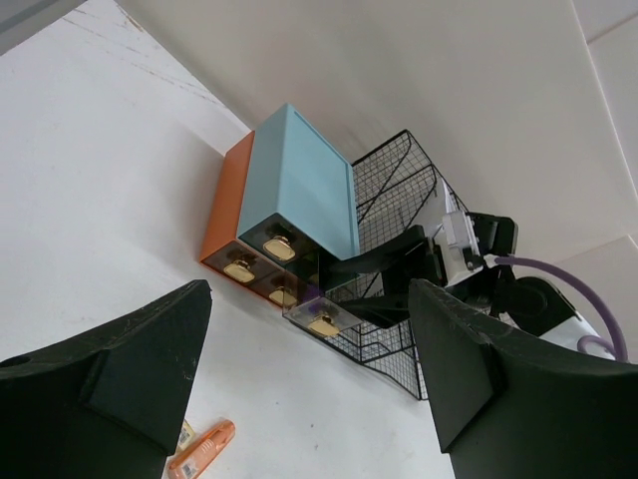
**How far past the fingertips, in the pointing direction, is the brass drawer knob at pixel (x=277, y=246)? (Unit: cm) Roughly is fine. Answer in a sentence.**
The fingertips would draw even with the brass drawer knob at pixel (x=277, y=246) after a forward move of 20 centimetres.

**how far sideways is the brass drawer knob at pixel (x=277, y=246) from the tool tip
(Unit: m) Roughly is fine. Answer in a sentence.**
The arm's lateral step to align the jaws with the brass drawer knob at pixel (x=277, y=246) is 0.05 metres left.

